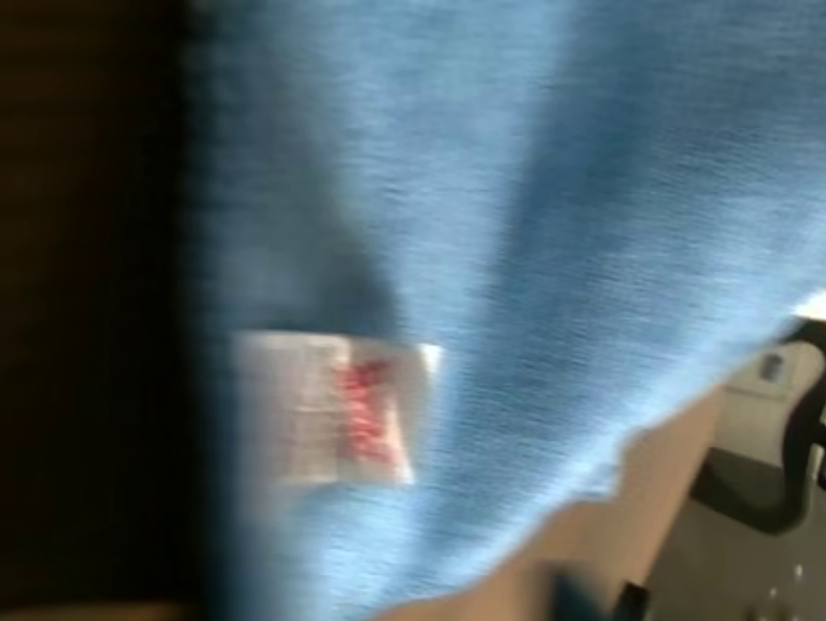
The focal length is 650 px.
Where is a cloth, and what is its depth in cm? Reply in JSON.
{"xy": [551, 186], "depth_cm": 12.2}
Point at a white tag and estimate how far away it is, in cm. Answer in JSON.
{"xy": [336, 388], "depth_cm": 9.3}
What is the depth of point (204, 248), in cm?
7.1
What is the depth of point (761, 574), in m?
2.943
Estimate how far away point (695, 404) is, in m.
0.512
